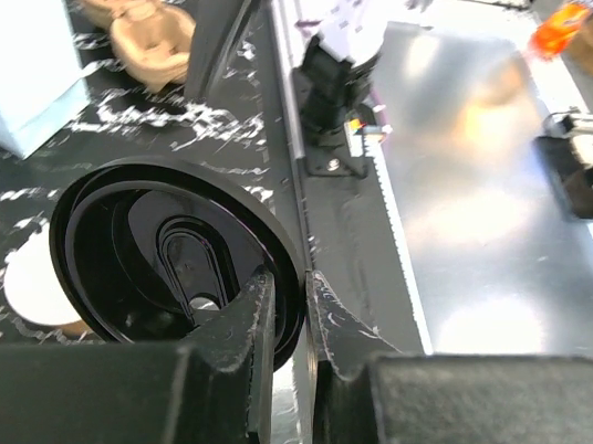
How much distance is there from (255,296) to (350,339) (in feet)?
0.116

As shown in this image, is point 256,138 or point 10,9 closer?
point 10,9

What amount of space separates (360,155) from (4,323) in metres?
0.471

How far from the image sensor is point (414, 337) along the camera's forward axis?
51.4 cm

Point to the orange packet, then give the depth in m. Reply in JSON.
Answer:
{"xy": [583, 17], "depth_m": 0.808}

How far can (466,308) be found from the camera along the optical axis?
551 mm

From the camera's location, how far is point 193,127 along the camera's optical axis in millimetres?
587

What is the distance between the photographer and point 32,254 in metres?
0.370

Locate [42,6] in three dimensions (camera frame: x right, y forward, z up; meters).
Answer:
(-0.248, 0.419, 0.211)

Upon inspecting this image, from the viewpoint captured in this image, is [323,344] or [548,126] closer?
[323,344]

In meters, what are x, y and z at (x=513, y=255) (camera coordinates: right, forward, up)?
(0.310, 0.609, -0.048)

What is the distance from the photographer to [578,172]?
715 millimetres

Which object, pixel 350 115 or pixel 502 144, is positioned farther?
pixel 502 144

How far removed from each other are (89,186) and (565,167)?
0.787 metres

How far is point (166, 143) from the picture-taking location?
56.6cm

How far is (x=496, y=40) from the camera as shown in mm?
853

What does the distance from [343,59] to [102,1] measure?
327 millimetres

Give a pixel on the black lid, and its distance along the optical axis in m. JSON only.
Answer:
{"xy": [154, 254], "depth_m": 0.153}

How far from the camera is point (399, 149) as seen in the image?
2.144 ft
